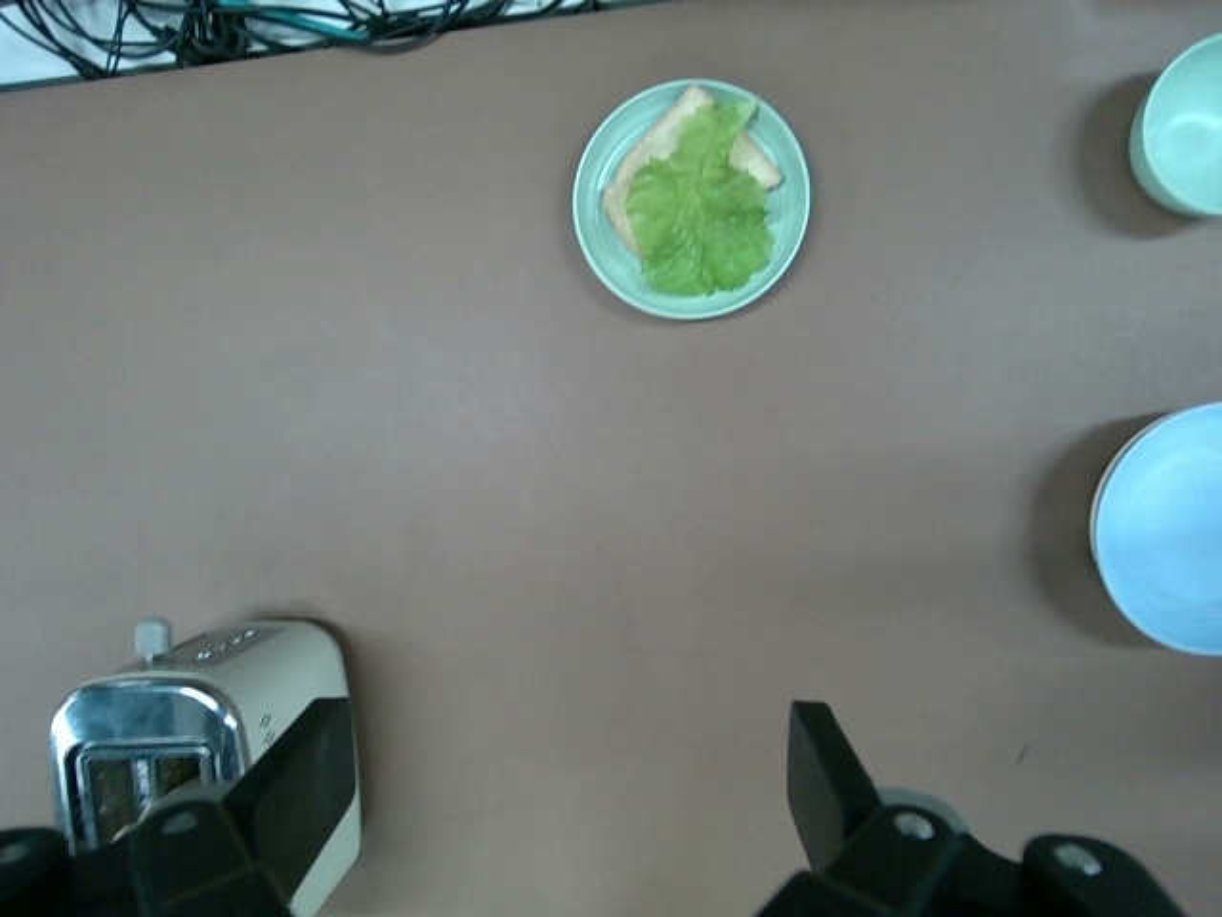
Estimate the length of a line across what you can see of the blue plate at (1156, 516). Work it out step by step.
Real size ≈ 17.9 cm
Edge pixels: (1157, 421), (1157, 640)
Size in pixels = 640 − 421 = 219 px
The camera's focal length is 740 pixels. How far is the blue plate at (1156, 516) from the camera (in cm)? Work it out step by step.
Distance = focal length × real size / size in pixels = 740 × 17.9 / 219 = 60.5 cm
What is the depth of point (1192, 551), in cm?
60.8
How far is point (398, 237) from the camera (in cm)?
66.8
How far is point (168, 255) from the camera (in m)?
0.688
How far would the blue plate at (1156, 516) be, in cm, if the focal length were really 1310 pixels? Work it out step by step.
Distance = focal length × real size / size in pixels = 1310 × 17.9 / 219 = 107.1 cm
